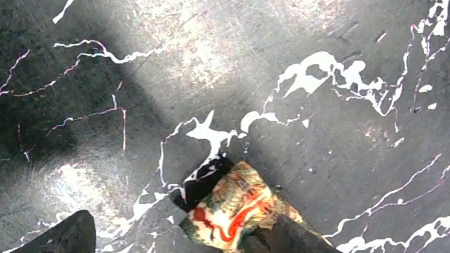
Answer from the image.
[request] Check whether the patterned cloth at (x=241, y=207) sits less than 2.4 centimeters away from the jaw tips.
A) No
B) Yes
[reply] A)
